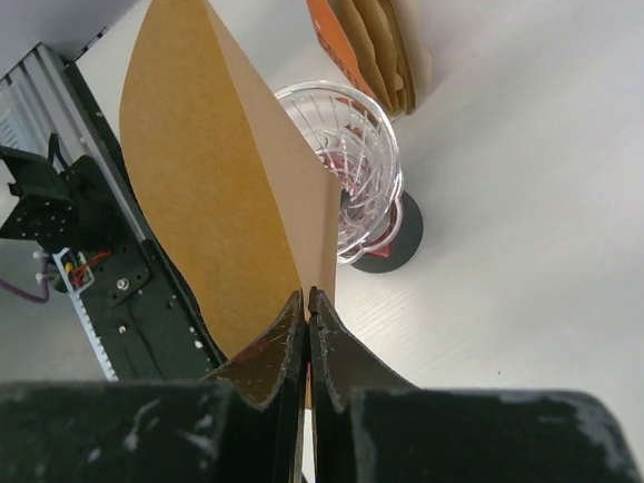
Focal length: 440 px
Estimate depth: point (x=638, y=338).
The scene depth at point (x=638, y=338) is 36.2 centimetres.

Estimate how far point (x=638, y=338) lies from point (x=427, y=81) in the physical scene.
A straight line from point (x=427, y=81) to point (x=638, y=338) would be 29.3 centimetres long.

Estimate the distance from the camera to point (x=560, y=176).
Seen from the camera, point (x=560, y=176) lies at a depth of 39.7 centimetres.

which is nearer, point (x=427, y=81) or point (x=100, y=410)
Looking at point (x=427, y=81) and point (x=100, y=410), what sits nearer the lens is point (x=100, y=410).

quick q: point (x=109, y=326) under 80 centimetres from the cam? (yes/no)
yes

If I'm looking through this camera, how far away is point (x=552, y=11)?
The depth of point (x=552, y=11) is 41.8 centimetres.

